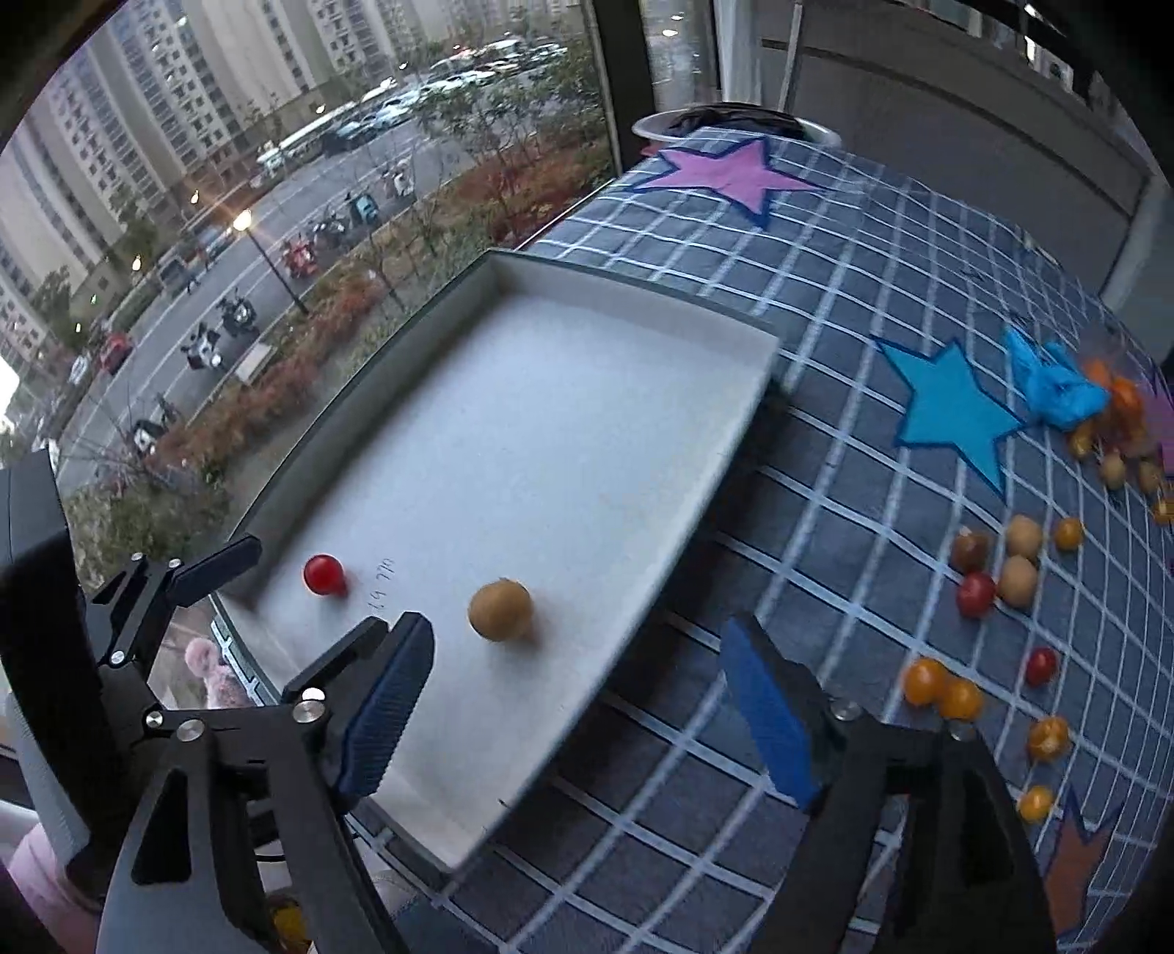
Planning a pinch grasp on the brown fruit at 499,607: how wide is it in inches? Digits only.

1.1

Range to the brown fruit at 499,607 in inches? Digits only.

6.9

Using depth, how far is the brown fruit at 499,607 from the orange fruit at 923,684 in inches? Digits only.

7.2

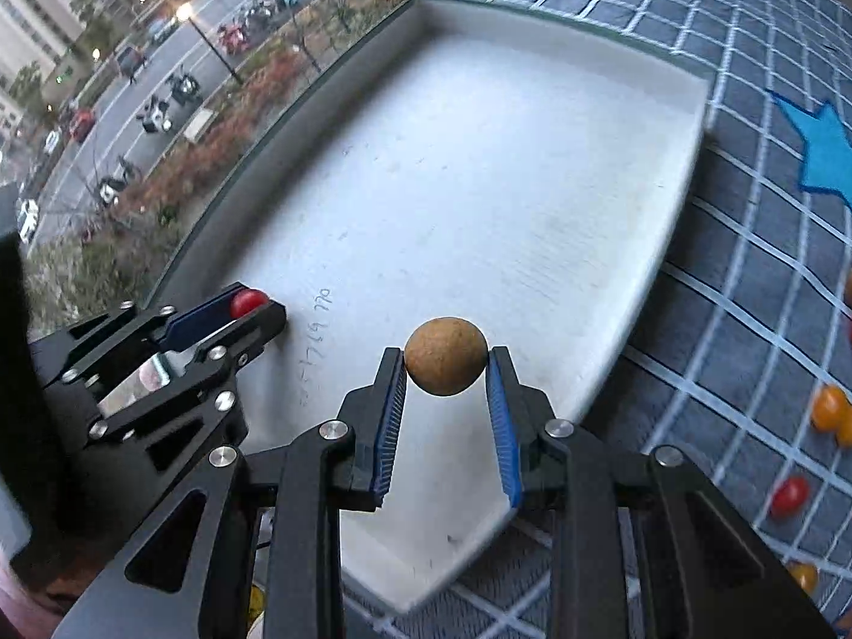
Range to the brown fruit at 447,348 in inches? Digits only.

4.4

